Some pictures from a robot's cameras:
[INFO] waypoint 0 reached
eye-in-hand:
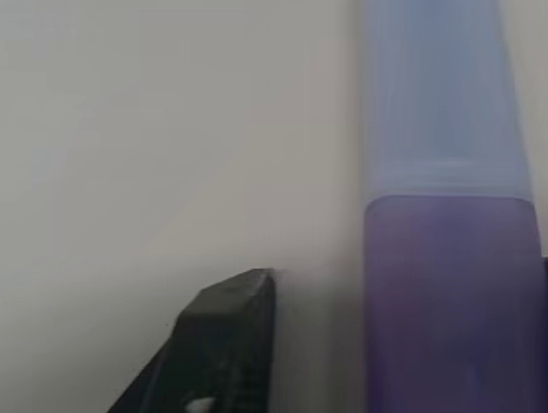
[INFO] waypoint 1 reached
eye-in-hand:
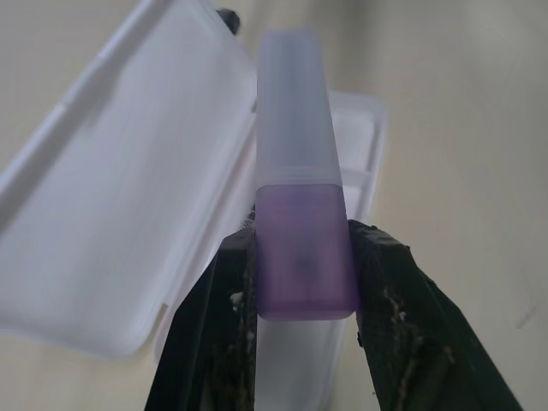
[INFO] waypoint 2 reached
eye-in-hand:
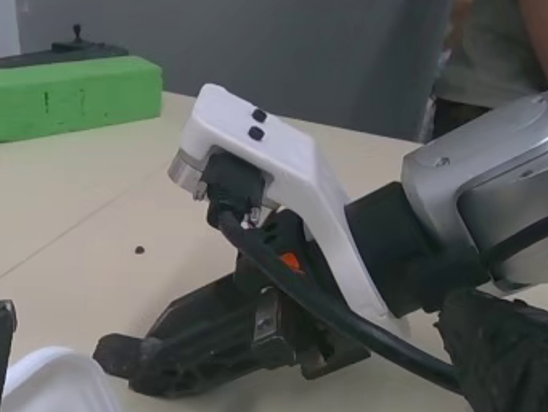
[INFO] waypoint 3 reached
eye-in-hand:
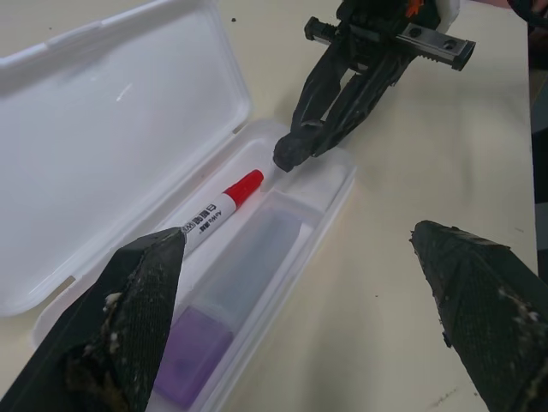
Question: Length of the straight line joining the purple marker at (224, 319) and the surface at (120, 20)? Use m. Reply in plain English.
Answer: Around 0.158 meters.

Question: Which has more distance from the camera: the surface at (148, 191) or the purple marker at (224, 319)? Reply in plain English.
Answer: I think the surface at (148, 191).

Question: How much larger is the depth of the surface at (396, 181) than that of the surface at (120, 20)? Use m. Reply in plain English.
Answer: By about 0.074 meters.

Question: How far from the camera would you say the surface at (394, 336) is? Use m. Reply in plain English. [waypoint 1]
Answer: Depth: 0.067 meters.

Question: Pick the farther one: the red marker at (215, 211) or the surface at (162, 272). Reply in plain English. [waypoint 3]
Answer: I'd go with the red marker at (215, 211).

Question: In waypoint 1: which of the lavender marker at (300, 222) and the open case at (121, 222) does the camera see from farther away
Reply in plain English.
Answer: the open case

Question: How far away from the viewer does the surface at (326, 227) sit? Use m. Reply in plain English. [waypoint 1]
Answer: Maybe 0.094 meters.

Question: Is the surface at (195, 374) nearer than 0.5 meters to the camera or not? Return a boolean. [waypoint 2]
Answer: true

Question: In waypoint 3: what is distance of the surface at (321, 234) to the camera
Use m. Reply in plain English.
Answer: Its depth is about 0.206 meters.

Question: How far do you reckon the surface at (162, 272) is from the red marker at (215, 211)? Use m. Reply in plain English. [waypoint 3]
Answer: Estimated: 0.120 meters.

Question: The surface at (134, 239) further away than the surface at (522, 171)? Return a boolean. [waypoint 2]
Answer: true

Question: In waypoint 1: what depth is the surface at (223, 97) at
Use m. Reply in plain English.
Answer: It's about 0.207 meters away.

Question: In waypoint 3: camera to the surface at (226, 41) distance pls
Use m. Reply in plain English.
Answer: It's roughly 0.229 meters from the lens.

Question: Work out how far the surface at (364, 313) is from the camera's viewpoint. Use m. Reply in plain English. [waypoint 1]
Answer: About 0.084 meters.

